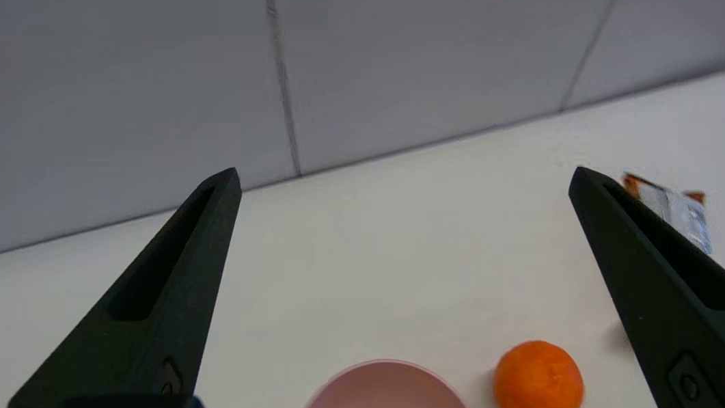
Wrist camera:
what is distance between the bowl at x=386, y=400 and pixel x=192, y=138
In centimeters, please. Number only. 32.1
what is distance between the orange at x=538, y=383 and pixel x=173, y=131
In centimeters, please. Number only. 41.4
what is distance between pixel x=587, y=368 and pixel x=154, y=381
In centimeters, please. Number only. 47.7
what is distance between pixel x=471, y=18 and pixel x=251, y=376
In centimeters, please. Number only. 42.4
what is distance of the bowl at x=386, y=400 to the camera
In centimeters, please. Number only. 38.9
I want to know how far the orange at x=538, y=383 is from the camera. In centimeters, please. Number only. 36.6
